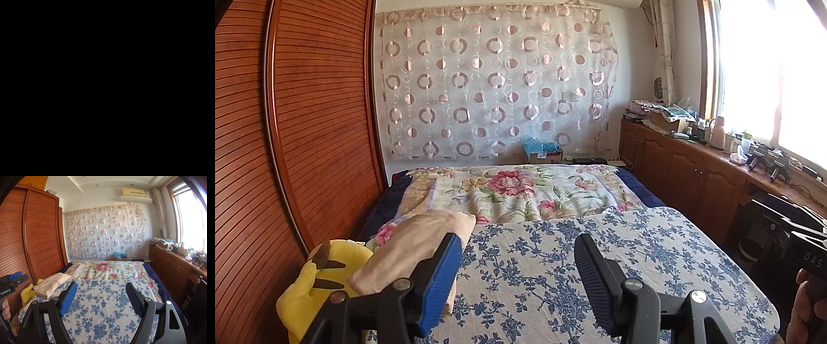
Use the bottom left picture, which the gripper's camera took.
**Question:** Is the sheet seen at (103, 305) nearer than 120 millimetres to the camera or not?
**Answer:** No.

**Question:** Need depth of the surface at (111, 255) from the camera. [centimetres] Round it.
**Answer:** Around 214 centimetres.

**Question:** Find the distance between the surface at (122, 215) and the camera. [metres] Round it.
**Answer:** Around 1.74 metres.

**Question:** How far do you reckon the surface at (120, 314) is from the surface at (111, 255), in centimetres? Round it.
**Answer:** Around 194 centimetres.

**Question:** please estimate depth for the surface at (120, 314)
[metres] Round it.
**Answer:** Around 0.24 metres.

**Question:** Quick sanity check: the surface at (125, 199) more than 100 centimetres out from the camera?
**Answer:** Yes.

